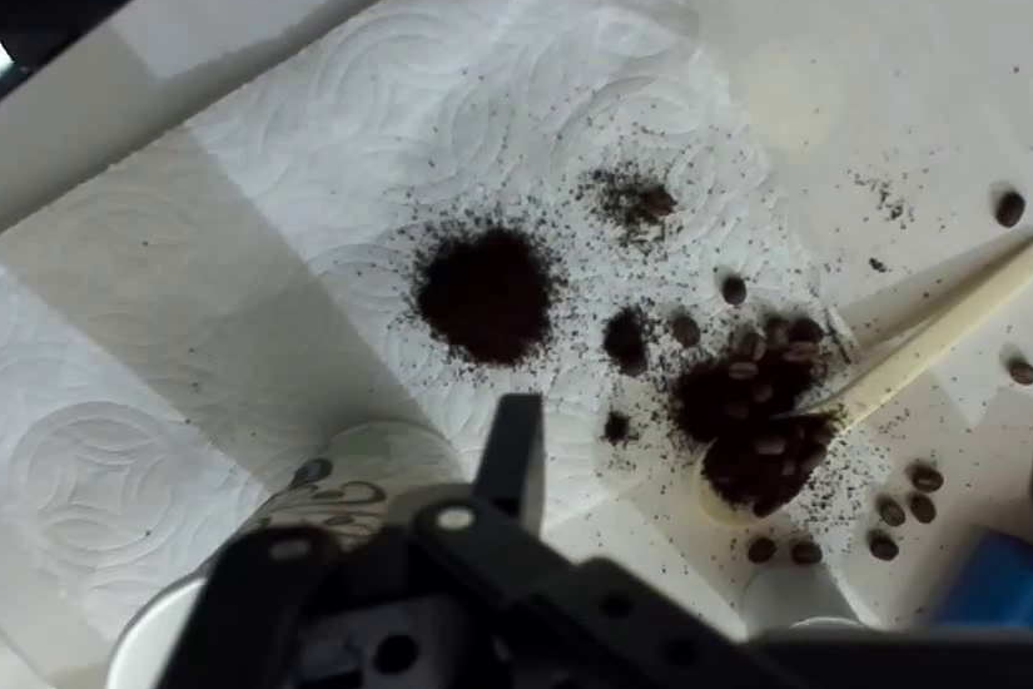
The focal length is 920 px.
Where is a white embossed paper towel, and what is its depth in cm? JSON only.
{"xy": [122, 355], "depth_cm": 30.2}
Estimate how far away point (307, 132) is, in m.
0.282
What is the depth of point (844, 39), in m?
0.283
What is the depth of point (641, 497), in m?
0.328
